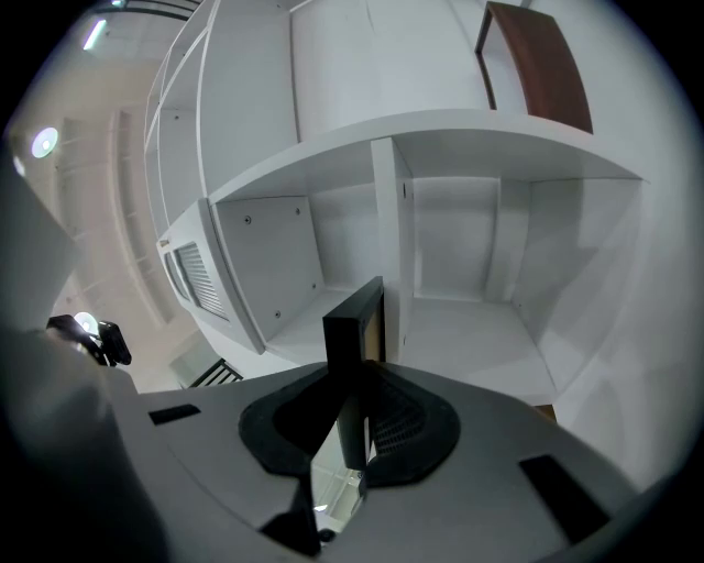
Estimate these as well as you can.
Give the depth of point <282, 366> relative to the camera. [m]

roughly 0.935 m

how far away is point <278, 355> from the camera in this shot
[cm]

roughly 29.9 cm

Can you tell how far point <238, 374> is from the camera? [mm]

roughly 1994 mm

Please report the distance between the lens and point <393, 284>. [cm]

roughly 13.7 cm

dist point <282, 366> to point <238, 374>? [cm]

roughly 187.4 cm

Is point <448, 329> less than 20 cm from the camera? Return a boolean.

false

